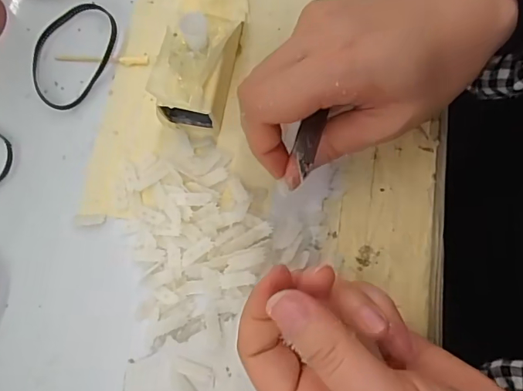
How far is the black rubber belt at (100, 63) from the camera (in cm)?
27.9
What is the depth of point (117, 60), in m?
0.276
